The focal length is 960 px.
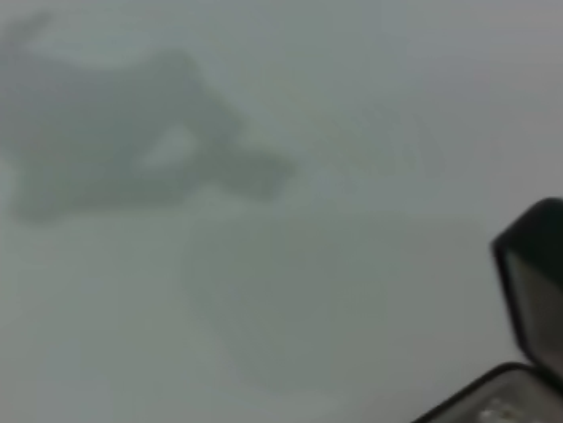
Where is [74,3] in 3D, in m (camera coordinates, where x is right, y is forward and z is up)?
(-0.086, 0.400, 0.086)

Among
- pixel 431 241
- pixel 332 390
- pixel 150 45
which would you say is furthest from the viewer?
pixel 150 45

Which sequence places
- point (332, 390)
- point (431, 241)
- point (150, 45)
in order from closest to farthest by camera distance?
point (332, 390), point (431, 241), point (150, 45)

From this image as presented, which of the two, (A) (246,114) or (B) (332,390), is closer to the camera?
(B) (332,390)

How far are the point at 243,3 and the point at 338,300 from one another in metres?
0.166

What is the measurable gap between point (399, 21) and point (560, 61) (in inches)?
2.51

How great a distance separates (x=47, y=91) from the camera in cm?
35.6

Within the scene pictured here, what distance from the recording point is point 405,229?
1.018 feet

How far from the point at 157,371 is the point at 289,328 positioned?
1.60 inches

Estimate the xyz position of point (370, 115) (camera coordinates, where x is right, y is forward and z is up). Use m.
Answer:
(0.032, 0.353, 0.034)

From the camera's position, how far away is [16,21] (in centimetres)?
38.9

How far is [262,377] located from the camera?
26.4cm

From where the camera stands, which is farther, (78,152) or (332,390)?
(78,152)

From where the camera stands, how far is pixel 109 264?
293mm

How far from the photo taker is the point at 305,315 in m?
0.282

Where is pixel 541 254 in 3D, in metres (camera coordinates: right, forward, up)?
(0.051, 0.196, -0.009)

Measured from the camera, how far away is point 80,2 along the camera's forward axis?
0.402 metres

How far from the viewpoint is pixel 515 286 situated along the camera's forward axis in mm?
213

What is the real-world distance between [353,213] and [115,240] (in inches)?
3.03

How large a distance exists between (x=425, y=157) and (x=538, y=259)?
0.143 metres

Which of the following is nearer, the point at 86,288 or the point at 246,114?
the point at 86,288

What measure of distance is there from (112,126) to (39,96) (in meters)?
0.033

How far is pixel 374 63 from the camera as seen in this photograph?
0.377m
